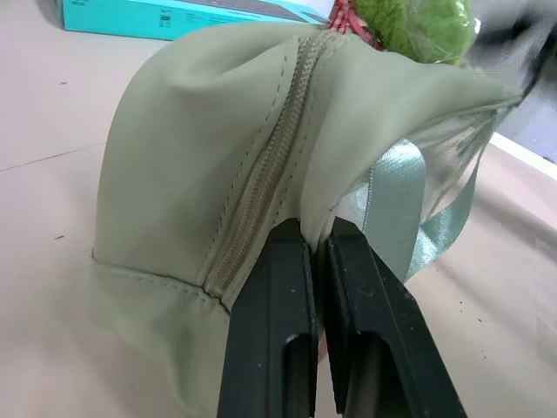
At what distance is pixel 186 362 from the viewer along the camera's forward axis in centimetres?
12.2

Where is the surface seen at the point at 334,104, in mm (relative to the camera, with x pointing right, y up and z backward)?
(14, 27, -90)

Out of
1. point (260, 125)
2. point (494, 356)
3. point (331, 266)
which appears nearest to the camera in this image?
point (331, 266)

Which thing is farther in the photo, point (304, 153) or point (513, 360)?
point (513, 360)

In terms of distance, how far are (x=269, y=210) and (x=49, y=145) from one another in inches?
8.98

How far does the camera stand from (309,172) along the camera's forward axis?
0.09 meters

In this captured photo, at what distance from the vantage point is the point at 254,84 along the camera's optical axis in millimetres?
93

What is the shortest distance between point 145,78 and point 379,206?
0.08 metres

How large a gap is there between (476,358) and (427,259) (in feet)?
0.39

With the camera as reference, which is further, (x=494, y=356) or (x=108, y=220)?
(x=494, y=356)

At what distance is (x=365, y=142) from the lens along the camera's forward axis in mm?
84

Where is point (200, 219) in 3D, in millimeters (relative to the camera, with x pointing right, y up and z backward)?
(-25, -3, -106)

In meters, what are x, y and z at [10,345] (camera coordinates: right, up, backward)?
(-0.119, -0.060, -0.147)

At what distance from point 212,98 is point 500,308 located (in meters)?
0.30

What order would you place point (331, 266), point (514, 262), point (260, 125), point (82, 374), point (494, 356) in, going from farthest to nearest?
point (514, 262)
point (494, 356)
point (82, 374)
point (260, 125)
point (331, 266)

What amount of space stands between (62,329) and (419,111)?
17.7 cm

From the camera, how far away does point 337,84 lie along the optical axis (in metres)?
0.09

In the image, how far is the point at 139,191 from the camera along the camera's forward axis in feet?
0.34

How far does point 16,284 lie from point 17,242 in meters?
0.03

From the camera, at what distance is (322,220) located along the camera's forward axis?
8.2 cm

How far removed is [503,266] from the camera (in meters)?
0.34

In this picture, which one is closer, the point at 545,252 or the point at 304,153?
the point at 304,153

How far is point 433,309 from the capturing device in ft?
0.84
